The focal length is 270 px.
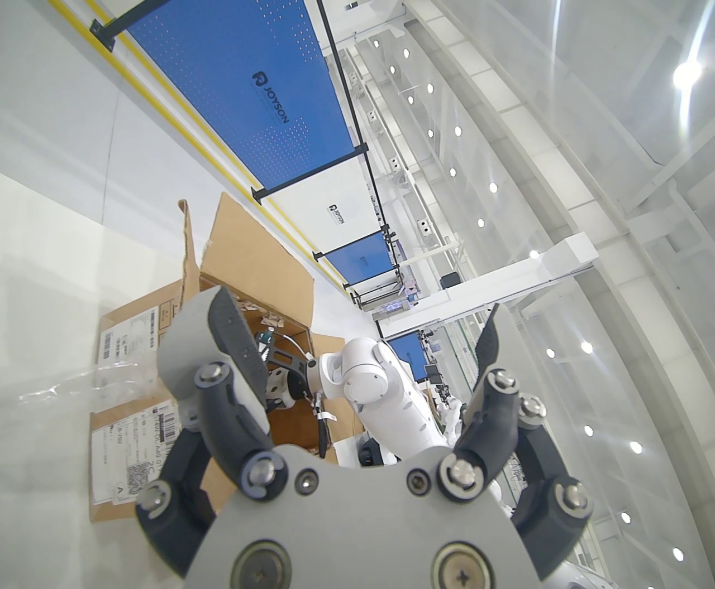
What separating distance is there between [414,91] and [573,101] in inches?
173.32

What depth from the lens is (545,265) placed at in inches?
199.32

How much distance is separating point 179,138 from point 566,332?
695.3 centimetres

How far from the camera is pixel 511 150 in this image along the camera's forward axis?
549.3 centimetres

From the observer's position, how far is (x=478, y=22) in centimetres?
546.1

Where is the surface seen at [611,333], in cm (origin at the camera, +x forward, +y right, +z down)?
(467.9, 455.6, 72.6)

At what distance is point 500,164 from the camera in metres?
5.762

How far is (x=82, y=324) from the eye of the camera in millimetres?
307

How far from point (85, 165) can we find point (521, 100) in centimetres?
706.6

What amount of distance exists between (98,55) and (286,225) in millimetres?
1999

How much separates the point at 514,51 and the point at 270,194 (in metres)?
6.079

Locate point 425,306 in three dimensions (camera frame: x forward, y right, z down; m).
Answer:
(5.669, 1.325, 0.250)

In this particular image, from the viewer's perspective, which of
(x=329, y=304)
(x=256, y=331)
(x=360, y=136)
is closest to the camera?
(x=256, y=331)

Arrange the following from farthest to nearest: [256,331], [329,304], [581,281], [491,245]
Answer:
[491,245]
[581,281]
[329,304]
[256,331]

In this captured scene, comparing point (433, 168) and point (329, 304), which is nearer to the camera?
point (329, 304)

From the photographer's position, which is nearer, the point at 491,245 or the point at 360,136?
the point at 360,136

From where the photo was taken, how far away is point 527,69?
4.888 meters

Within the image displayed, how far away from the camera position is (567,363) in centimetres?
563.4

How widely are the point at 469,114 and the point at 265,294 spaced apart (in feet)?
24.923

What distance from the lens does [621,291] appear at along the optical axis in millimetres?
4052

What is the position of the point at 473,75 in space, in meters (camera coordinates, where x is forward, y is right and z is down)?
(5.648, 2.430, -4.879)

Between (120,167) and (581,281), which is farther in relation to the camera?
(581,281)

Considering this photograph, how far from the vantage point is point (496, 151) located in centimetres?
587.7
